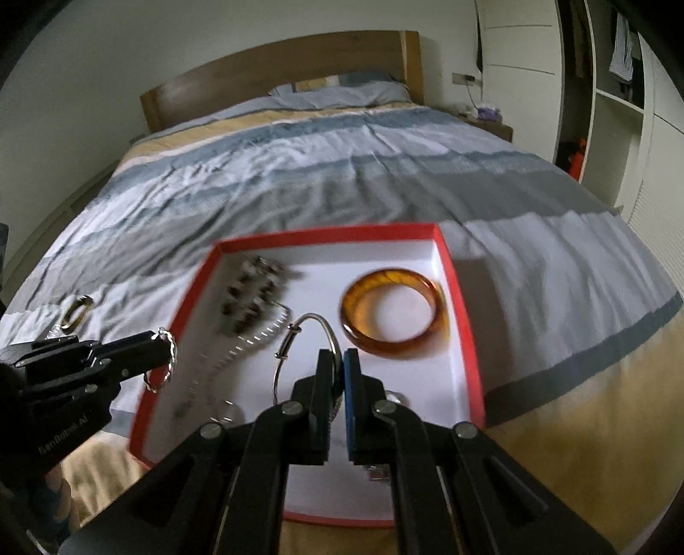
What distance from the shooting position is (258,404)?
0.526 ft

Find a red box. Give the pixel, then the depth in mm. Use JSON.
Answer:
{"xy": [329, 234], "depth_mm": 222}

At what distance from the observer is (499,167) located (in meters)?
0.375

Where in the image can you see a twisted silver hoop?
[173, 354]

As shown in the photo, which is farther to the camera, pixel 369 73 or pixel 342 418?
pixel 369 73

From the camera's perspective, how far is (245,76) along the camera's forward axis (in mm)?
1124

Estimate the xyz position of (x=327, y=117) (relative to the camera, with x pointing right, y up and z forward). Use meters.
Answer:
(-0.044, 0.677, 0.890)

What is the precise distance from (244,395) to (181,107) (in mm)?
1877

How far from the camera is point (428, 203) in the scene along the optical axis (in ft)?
0.970

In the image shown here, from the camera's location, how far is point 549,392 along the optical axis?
12.3 cm

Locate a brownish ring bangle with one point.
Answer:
(77,314)

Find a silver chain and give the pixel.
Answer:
(253, 341)

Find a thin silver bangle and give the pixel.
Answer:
[295,337]

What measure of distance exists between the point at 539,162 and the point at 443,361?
52.7cm

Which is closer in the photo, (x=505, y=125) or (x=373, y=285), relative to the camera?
(x=373, y=285)

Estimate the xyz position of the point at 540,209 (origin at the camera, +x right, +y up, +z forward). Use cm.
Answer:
(27.3, 10.5, 26.5)

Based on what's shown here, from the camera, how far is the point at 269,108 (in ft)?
3.454

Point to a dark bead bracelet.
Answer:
[249,295]

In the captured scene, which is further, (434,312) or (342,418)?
(434,312)

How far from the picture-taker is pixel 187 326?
18.7 centimetres

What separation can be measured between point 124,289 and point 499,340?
414mm

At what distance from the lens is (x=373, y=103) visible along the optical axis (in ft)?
3.457

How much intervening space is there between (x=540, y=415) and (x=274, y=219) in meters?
0.335
